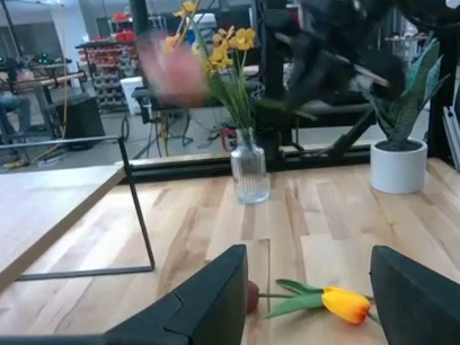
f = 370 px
Q1. To push the maroon tulip located at (255, 295) away from the yellow tulip located at (347, 304), should I put my hand on the left or right side of the maroon tulip located at (255, 295), as seen from the camera?
A1. right

Q2. In the camera view, is neither 'the gripper is left of the yellow tulip located at (347, 304)' nor 'the yellow tulip located at (347, 304) is right of the gripper' false?
A2. yes

